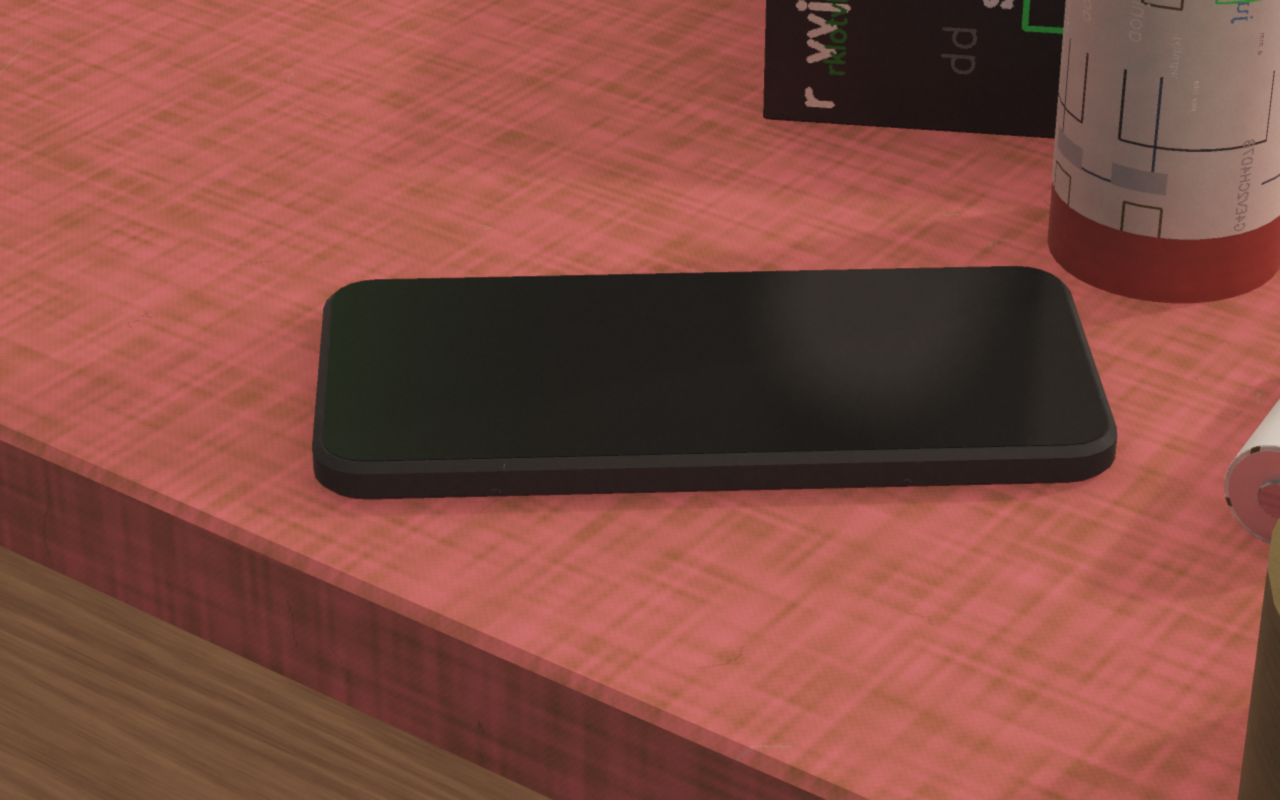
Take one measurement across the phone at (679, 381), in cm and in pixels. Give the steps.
Actual span ≈ 15.0 cm
Edge pixels: (316, 390), (1097, 372)
Span in pixels = √((1097 − 316)² + (390 − 372)²) = 781 px
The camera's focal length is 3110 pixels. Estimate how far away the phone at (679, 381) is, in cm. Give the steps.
Distance from the camera = focal length × actual span / span in pixels = 3110 × 15.0 / 781 = 59.7 cm
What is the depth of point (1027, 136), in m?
0.706
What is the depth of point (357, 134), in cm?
70.6
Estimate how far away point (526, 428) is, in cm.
58.2
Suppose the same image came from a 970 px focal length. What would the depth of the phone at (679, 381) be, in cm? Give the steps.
Distance from the camera = focal length × actual span / span in pixels = 970 × 15.0 / 781 = 18.6 cm
